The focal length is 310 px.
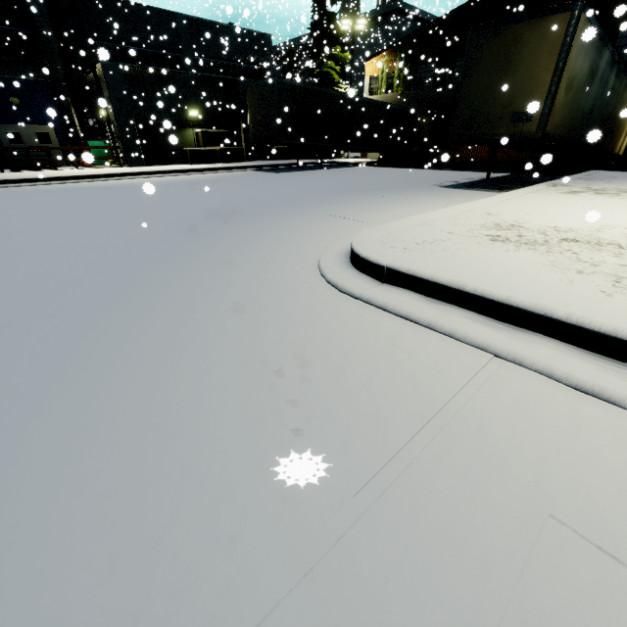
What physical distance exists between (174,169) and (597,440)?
18939 mm

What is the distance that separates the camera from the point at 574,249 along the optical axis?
3574 millimetres

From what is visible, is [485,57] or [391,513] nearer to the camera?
[391,513]

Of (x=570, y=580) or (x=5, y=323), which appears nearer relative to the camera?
(x=570, y=580)

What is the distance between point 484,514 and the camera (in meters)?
1.29

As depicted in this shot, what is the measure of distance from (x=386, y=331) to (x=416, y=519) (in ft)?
4.84

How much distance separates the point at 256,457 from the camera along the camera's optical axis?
1.55 metres

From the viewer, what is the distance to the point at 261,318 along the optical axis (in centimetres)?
278

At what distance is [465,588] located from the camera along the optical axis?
42.7 inches

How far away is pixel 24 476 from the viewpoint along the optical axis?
1465 millimetres

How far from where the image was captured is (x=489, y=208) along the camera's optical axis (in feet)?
19.1

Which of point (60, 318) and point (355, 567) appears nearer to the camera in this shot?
point (355, 567)

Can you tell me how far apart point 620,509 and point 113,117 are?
77.5ft

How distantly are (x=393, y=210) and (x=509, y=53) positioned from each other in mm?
5855

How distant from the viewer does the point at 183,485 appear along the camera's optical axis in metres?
1.42

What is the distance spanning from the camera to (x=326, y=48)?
9.41 metres

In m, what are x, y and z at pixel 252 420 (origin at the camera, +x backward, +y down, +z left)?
(-1.75, 0.60, 0.34)

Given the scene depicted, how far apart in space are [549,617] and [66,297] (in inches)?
163

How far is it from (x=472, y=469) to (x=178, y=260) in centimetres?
402

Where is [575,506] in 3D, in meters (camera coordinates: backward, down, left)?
(-1.31, 0.81, -1.10)

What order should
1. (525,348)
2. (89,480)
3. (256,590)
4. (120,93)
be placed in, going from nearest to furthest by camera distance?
(256,590) → (89,480) → (525,348) → (120,93)

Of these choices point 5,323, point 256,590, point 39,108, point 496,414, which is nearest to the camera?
point 256,590

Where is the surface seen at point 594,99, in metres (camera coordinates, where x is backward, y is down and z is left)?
(-10.41, -7.11, -9.32)
